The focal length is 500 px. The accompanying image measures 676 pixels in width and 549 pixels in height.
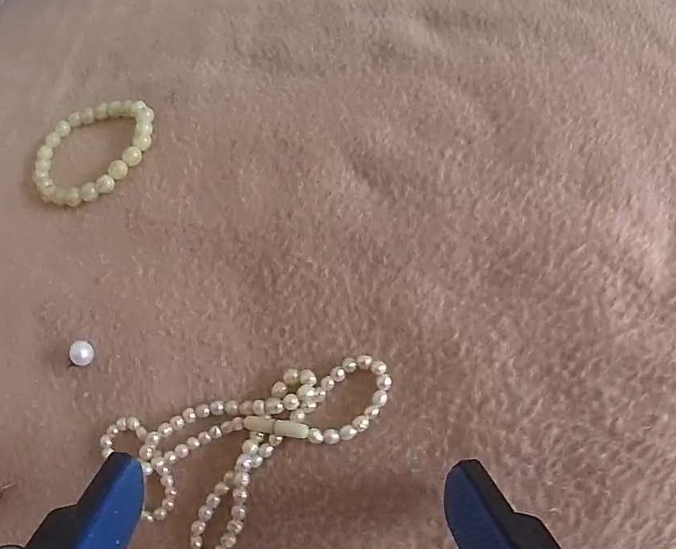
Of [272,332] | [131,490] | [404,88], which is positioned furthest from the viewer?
[404,88]

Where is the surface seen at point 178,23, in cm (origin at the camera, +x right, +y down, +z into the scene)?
(-7.7, -13.0, 22.1)

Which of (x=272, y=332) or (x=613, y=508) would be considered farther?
(x=272, y=332)

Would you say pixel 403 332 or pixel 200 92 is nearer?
pixel 403 332

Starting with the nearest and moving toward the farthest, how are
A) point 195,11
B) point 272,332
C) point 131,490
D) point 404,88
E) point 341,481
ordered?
point 131,490, point 341,481, point 272,332, point 404,88, point 195,11

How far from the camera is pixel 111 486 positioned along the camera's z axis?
8.9cm

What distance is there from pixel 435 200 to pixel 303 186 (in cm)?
4.4

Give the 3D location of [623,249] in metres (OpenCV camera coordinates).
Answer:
(0.091, -0.010, 0.140)

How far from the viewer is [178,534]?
4.88 inches

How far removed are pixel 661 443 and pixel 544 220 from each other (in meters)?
0.076

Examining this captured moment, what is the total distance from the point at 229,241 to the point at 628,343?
0.424 ft

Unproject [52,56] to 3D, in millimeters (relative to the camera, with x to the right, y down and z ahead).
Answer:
(-160, -132, 235)

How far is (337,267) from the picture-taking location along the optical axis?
151 mm

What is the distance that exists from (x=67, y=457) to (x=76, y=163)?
124 millimetres

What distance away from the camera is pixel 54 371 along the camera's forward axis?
0.496 feet

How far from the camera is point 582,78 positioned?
16.9cm

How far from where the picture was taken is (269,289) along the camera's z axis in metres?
0.152

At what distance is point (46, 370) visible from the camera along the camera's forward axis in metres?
0.152

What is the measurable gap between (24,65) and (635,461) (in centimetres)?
34.7

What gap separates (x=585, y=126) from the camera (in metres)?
0.160

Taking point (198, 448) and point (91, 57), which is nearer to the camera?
point (198, 448)

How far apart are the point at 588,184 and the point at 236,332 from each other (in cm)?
12.5

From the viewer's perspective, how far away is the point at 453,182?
158 millimetres
